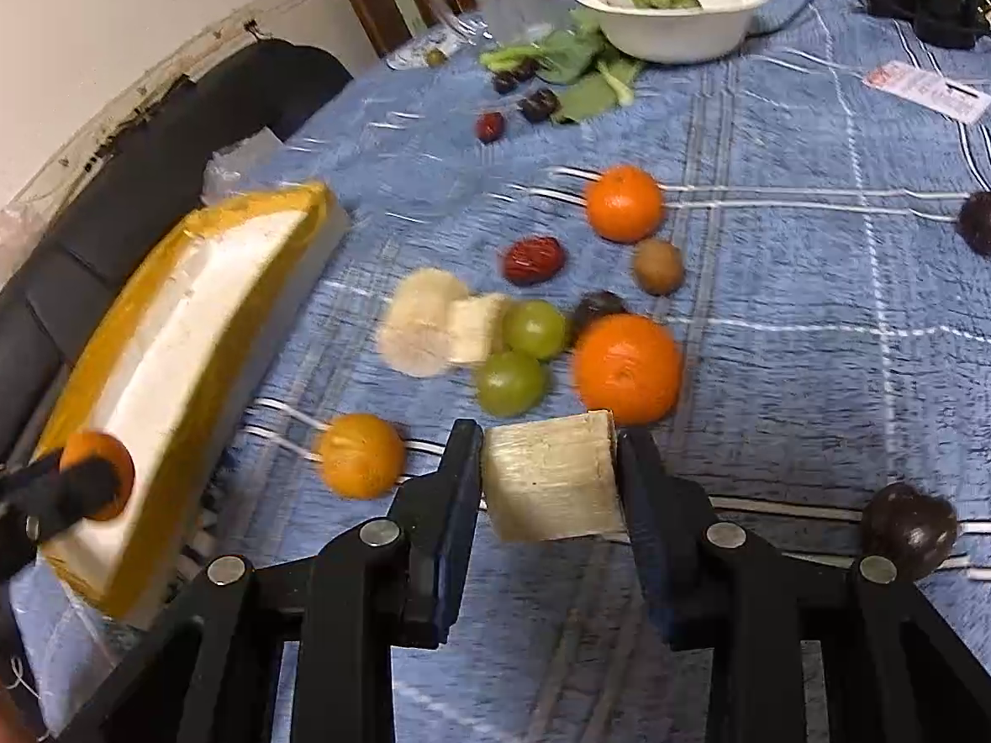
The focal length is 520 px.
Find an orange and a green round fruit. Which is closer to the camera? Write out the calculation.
Orange: pixel (625, 360), depth ≈ 15.4 cm
Green round fruit: pixel (508, 382), depth ≈ 18.0 cm
Compare the depths: 15.4 < 18.0
Closer: orange
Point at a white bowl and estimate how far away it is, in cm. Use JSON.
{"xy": [704, 34], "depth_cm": 31.1}
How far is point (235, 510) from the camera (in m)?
0.18
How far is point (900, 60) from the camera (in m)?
0.28
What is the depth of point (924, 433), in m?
0.13
